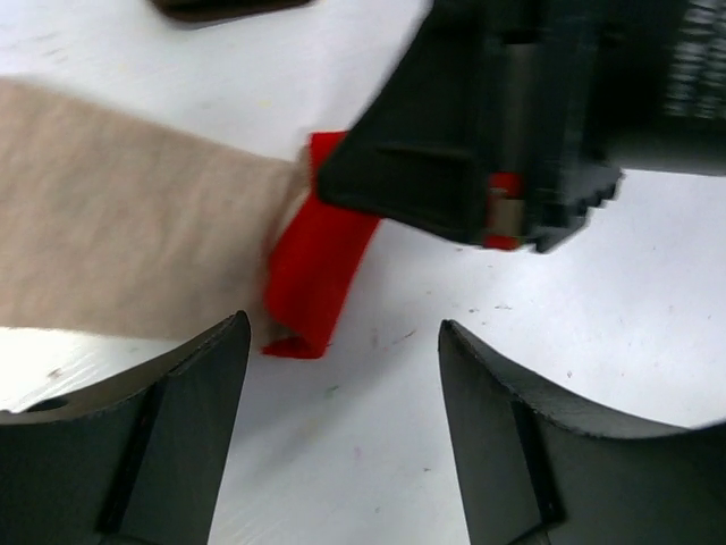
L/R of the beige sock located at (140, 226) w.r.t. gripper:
left
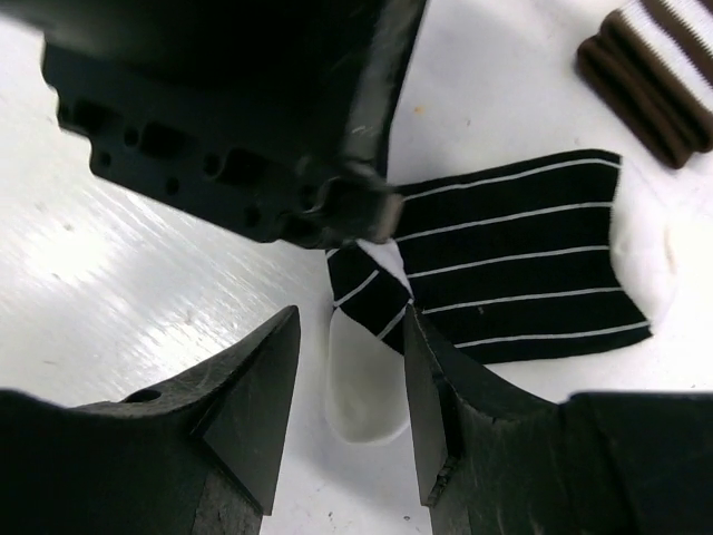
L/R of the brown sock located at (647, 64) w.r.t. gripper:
right
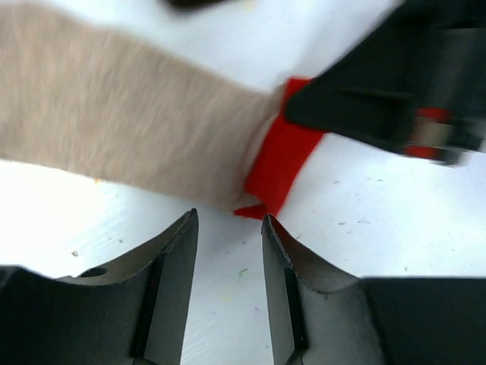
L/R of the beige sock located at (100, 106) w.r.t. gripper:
left
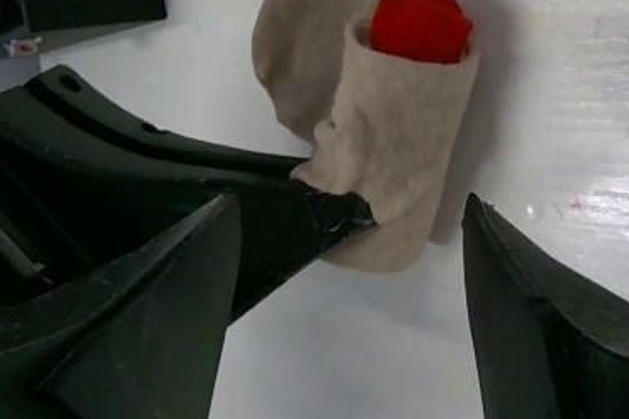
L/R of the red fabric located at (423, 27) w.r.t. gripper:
right
